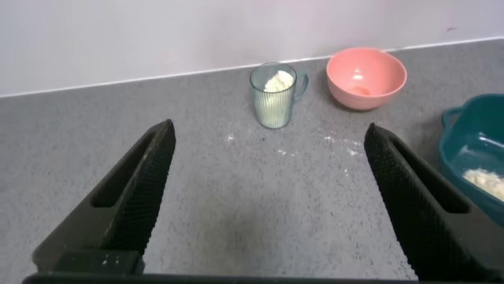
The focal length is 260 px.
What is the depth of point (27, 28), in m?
0.553
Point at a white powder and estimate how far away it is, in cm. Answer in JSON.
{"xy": [483, 178], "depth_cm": 41.1}
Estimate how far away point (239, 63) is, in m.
0.647
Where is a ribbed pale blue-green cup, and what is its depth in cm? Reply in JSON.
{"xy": [273, 103], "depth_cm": 45.6}
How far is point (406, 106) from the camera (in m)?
0.518
